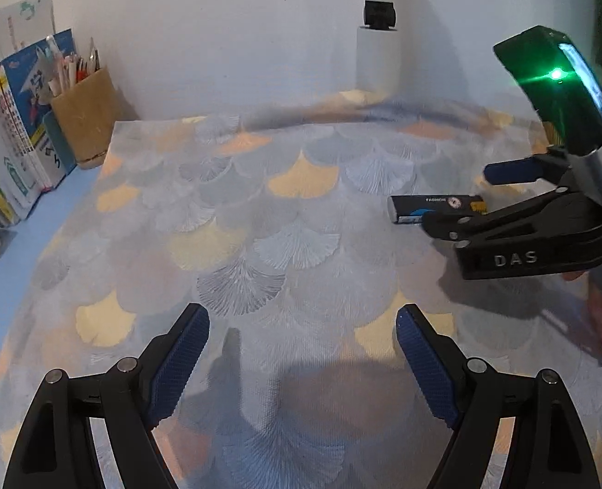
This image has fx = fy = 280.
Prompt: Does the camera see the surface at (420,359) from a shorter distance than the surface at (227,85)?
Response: Yes

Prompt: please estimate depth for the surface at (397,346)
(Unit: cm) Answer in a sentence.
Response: The surface at (397,346) appears at a camera distance of 13.4 cm.

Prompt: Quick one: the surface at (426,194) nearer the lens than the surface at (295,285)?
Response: No

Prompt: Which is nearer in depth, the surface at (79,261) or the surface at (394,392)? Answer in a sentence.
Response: From the camera's viewpoint, the closer of the surface at (79,261) and the surface at (394,392) is the surface at (394,392).

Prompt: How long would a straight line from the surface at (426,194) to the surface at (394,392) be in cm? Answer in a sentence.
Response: The straight-line distance between the surface at (426,194) and the surface at (394,392) is 15.1 cm.

